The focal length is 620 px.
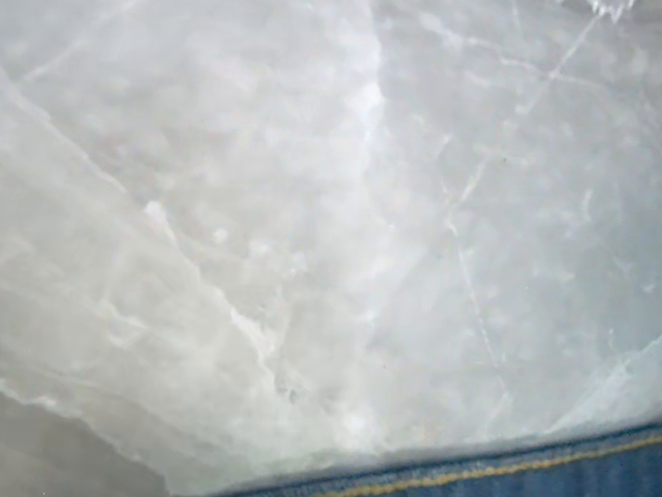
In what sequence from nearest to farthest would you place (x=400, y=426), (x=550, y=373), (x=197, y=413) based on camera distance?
(x=197, y=413) → (x=400, y=426) → (x=550, y=373)

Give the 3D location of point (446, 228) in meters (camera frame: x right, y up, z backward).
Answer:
(0.024, 0.003, -0.137)

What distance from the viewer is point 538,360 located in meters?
0.147

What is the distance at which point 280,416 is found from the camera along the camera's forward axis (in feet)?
0.361

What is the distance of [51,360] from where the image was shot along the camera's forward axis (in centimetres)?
9.1

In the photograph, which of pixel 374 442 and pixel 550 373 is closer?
pixel 374 442

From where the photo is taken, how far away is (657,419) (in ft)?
0.548

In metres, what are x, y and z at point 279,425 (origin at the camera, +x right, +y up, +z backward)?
(-0.010, -0.030, -0.109)

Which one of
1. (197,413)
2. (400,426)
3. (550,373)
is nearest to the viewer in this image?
(197,413)

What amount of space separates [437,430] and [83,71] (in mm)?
91

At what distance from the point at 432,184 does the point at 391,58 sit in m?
0.025

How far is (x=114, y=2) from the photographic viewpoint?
10.5 centimetres

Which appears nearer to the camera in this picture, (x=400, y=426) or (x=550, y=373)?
(x=400, y=426)

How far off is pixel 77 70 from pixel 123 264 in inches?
1.15

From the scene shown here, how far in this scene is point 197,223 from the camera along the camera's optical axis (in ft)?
0.351

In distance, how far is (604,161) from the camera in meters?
0.168

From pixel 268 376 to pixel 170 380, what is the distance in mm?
18

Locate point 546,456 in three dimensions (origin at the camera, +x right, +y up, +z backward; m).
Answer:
(0.048, -0.044, -0.139)

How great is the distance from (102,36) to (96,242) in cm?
3.1

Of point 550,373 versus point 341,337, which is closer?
point 341,337

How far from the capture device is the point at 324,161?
0.123 m

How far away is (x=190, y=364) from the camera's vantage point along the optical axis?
10.3 cm

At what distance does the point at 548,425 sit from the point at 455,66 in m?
0.078
